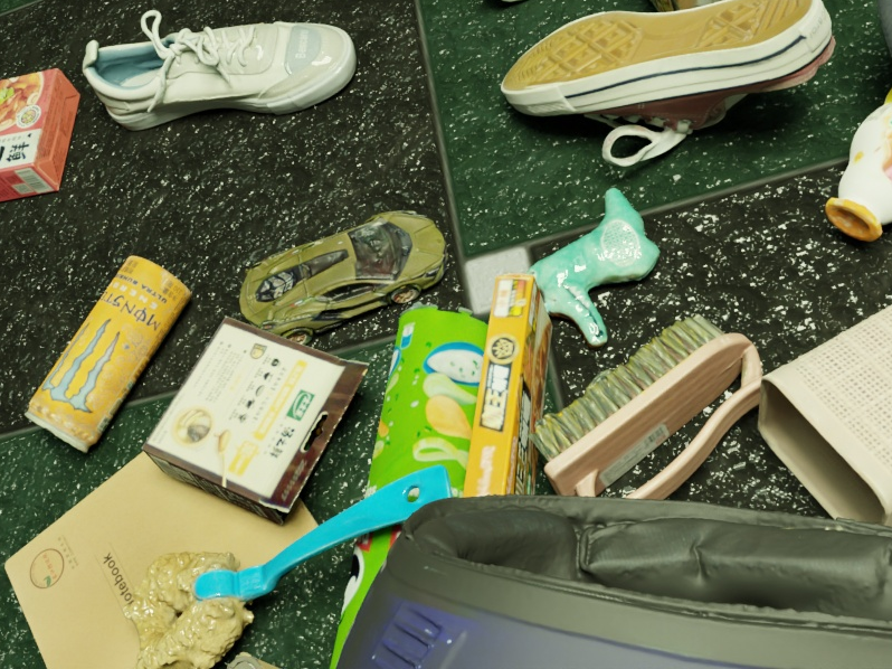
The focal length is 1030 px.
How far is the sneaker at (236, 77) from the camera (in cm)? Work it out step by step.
Edges: (82, 74), (353, 43)
Physical span across the line of sight ≈ 23.2 cm
Apparent span = √((353 − 82)² + (74 − 43)²) = 273 px
Depth = focal length × physical span / apparent span = 1030 × 23.2 / 273 = 87.5 cm
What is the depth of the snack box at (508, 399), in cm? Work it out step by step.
Edges: (527, 274), (498, 495)
Physical span across the line of sight ≈ 13.7 cm
Apparent span = √((527 − 498)² + (495 − 274)²) = 223 px
Depth = focal length × physical span / apparent span = 1030 × 13.7 / 223 = 63.3 cm
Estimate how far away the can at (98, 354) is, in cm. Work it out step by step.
Edges: (162, 268), (54, 435)
Physical span across the line of sight ≈ 15.1 cm
Apparent span = √((162 − 54)² + (435 − 268)²) = 199 px
Depth = focal length × physical span / apparent span = 1030 × 15.1 / 199 = 78.2 cm
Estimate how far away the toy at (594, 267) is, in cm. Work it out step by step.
Edges: (547, 311), (641, 217)
Physical span across the line of sight ≈ 8.9 cm
Apparent span = √((641 − 547)² + (311 − 217)²) = 133 px
Depth = focal length × physical span / apparent span = 1030 × 8.9 / 133 = 68.9 cm
